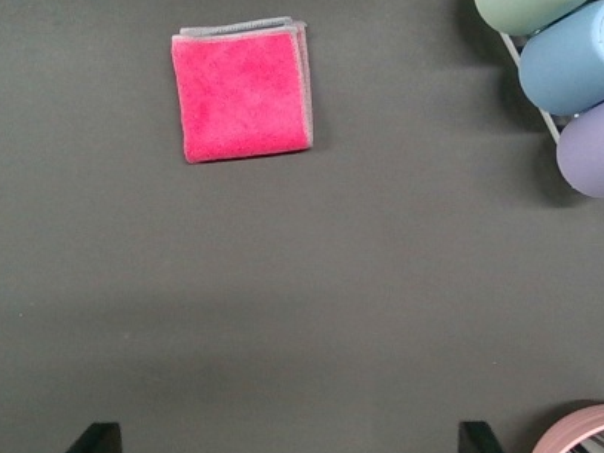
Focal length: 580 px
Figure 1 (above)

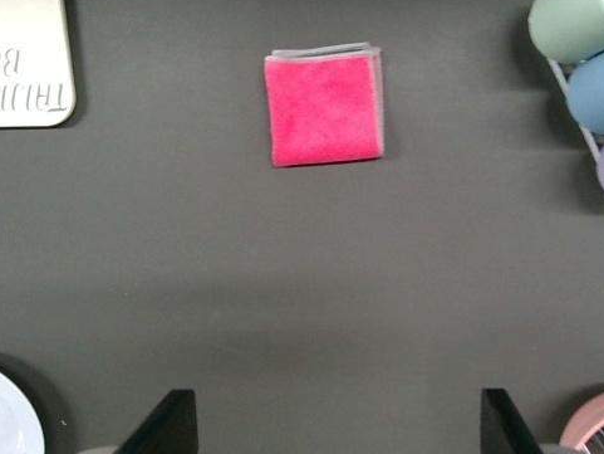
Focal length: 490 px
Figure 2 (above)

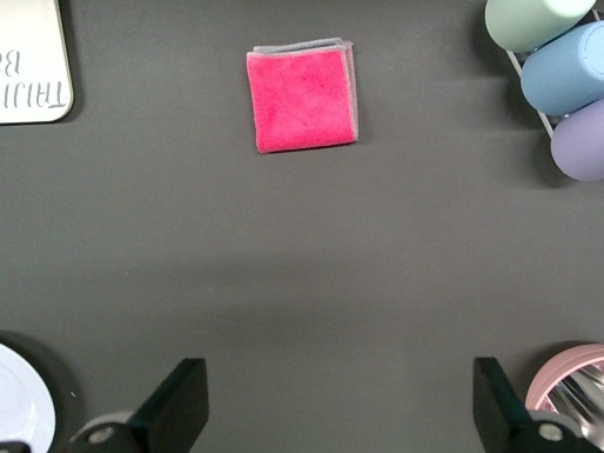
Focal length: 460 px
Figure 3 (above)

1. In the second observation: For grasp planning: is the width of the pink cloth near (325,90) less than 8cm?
no
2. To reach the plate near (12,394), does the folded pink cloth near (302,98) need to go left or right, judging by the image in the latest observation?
left
